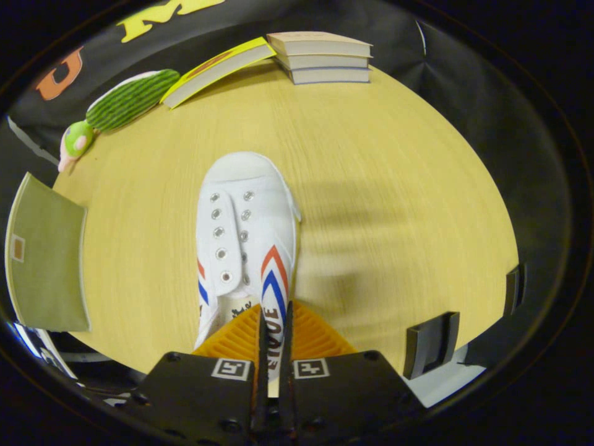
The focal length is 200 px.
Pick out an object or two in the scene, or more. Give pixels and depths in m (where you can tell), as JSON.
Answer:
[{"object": "olive storage box", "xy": [46, 261]}, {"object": "green plush toy", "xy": [127, 102]}, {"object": "yellow-covered book", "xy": [217, 68]}, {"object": "wooden table", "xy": [380, 186], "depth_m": 0.202}, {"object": "white canvas shoe", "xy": [244, 228]}]

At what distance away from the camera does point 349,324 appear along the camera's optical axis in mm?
148

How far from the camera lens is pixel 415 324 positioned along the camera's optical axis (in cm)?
14.1

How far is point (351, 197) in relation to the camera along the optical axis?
19.7 centimetres

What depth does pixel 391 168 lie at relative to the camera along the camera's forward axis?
0.696 ft

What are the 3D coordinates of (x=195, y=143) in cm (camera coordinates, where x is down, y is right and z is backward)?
(-14.1, -15.0, -25.2)

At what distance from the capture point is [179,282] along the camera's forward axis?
6.72 inches

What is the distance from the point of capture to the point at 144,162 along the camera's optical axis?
0.821 feet

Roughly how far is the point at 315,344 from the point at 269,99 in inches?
15.45

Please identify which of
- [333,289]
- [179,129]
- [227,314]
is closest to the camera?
[227,314]

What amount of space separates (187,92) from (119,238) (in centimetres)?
36.0

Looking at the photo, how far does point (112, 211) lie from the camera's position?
21.5 cm

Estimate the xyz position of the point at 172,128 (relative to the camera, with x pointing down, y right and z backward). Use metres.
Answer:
(-0.212, -0.232, -0.285)

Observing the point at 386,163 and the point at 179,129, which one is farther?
the point at 179,129

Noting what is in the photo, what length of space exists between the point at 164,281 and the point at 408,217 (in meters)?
0.27

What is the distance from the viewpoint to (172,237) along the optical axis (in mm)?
190

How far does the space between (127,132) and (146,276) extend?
0.47m

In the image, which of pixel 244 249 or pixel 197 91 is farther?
pixel 197 91
